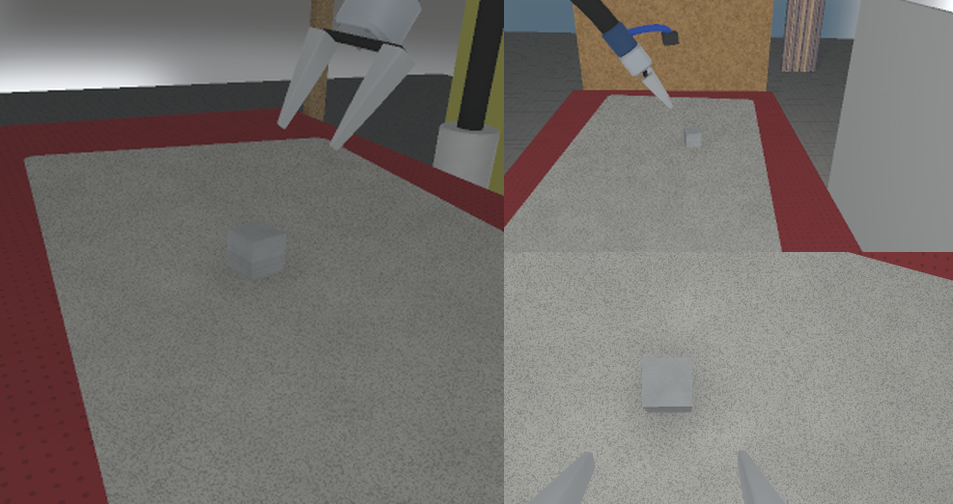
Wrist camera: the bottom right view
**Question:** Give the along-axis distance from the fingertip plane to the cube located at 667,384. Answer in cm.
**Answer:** Around 8.7 cm

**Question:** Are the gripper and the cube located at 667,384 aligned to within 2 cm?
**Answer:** Yes

